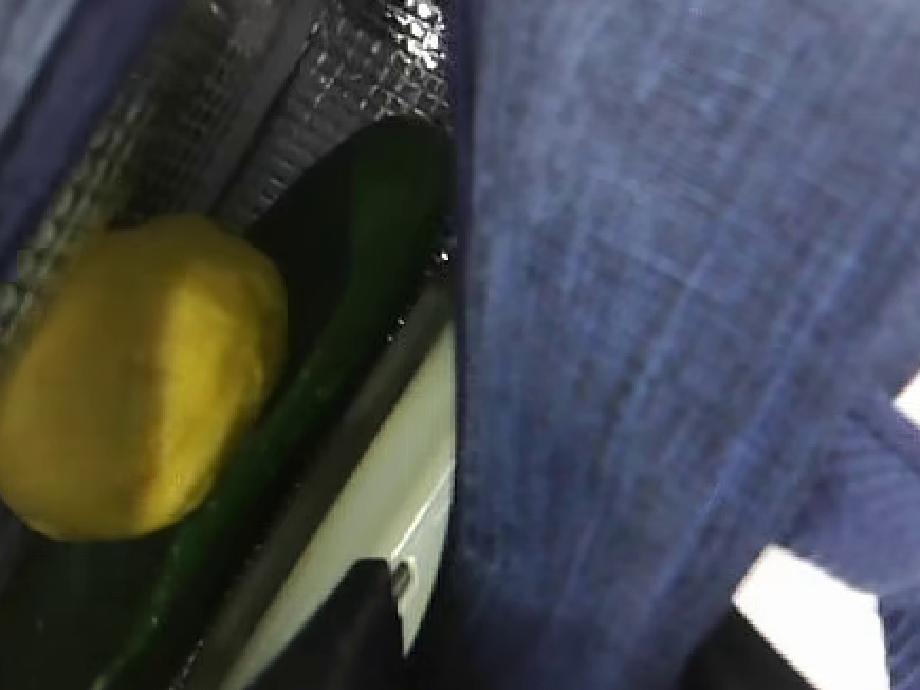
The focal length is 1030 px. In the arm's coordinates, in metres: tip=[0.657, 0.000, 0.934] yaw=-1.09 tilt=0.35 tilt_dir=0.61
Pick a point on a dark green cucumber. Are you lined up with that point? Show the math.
Dark green cucumber: pixel (98, 621)
Going straight down, the gripper lands at: (519, 630)
Gap right in the image ≈ -0.082 m
Gap up in the image ≈ -0.021 m
Image right, in the arm's axes = (cos(yaw), sin(yaw)) = (cos(-1.09), sin(-1.09)) = (0.462, -0.887)
Image up, in the arm's axes = (-sin(yaw), cos(yaw)) = (0.887, 0.462)
Move = gap right · image right + gap up · image up = -0.082 · (0.462, -0.887) + (-0.021) · (0.887, 0.462) = (-0.057, 0.063) m
Goal = tip + move = (0.657, 0.000) + (-0.057, 0.063) = (0.600, 0.063) m
Length of the move = √((-0.057)² + 0.063²) = 0.085 m
Lined up (within 0.02 m)? 0.085 ≥ 0.02, so no
